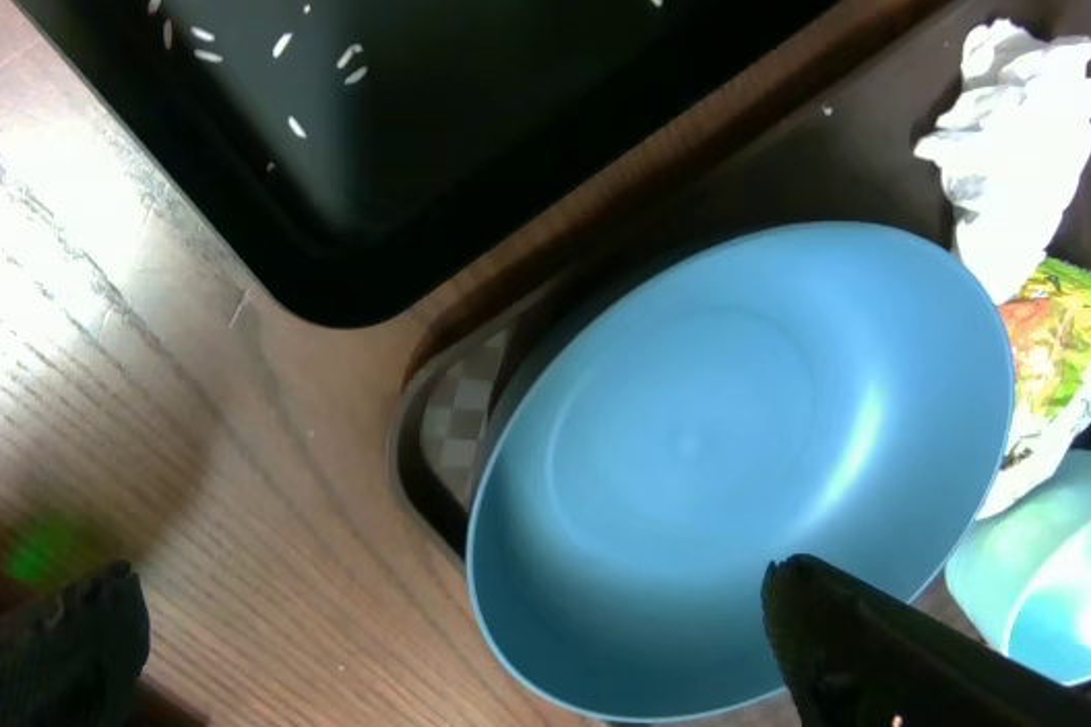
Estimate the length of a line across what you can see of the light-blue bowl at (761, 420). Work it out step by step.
True size ≈ 19.6 cm
Edge pixels: (488, 638), (986, 298)
Apparent size = sqrt((986 - 488)^2 + (638 - 298)^2) = 603 px
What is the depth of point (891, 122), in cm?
23.1
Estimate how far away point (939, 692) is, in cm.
6.2
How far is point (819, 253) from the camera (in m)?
0.213
